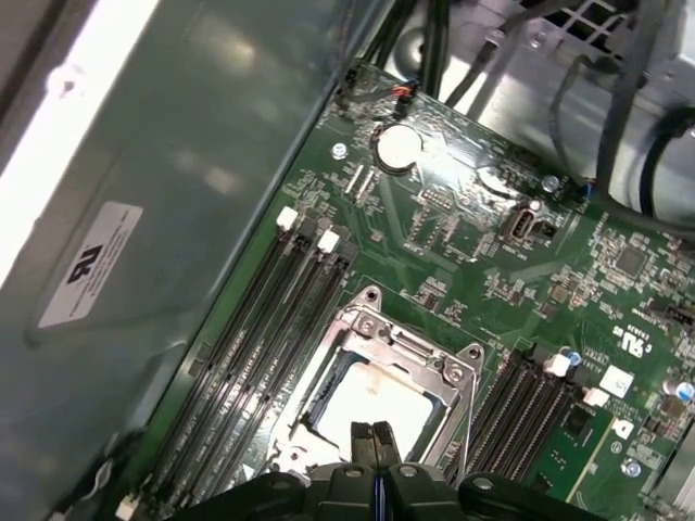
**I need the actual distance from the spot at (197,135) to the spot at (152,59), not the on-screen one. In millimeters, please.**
32 mm.

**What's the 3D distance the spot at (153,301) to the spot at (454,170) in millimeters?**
142 mm.

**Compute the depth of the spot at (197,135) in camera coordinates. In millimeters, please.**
108 mm.

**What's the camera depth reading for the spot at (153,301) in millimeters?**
138 mm.

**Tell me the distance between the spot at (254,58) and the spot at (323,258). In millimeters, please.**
95 mm.

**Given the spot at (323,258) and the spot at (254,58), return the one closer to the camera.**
The spot at (254,58).

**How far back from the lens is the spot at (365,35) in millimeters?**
211 mm.

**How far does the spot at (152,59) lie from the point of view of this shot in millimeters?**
76 mm.

